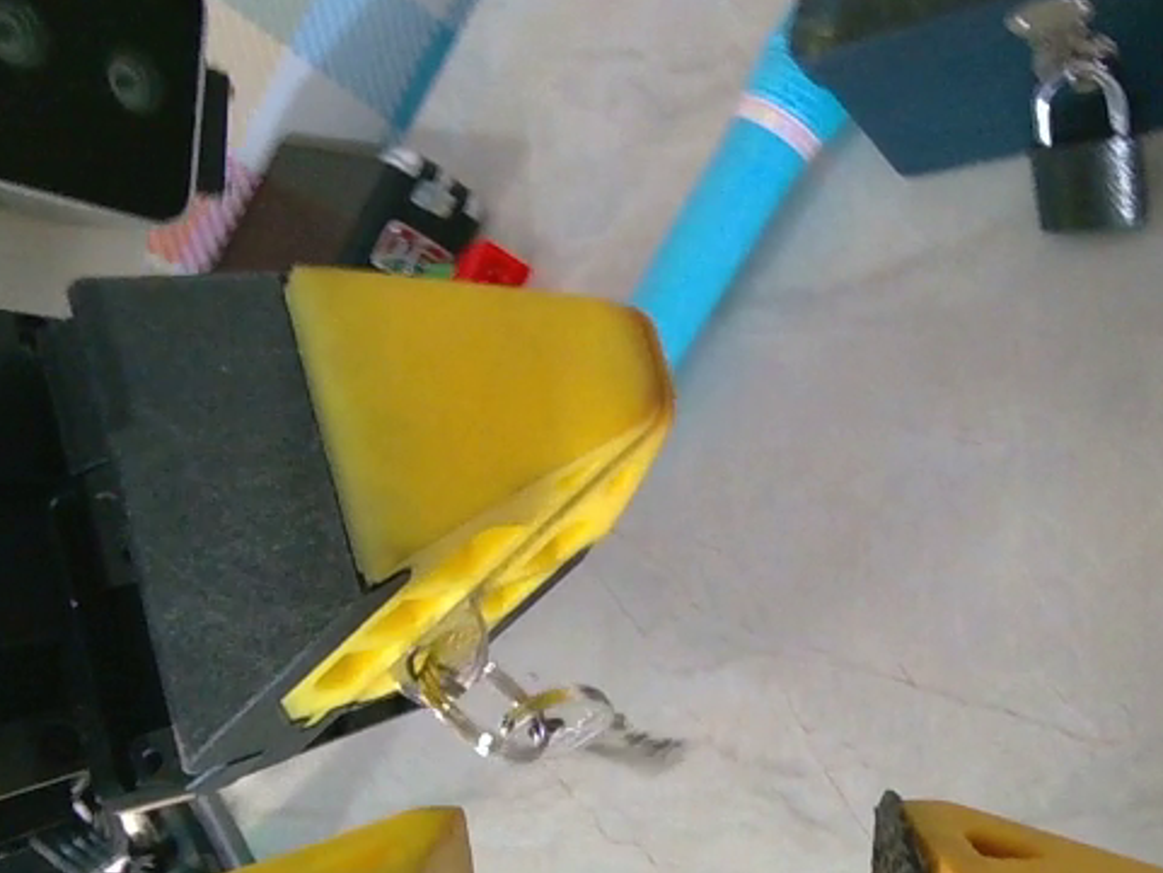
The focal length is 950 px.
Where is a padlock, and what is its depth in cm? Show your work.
Location: (1089, 182)
Opposite edges: (1075, 64), (1096, 229)
Size in pixels = sqrt((1096 - 1075)**2 + (229 - 64)**2) = 166 px
True size ~ 4.9 cm
Depth = focal length * true size / size in pixels = 950 * 4.9 / 166 = 28.0 cm
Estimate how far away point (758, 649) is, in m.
0.336
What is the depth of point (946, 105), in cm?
31.2
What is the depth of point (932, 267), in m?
0.341
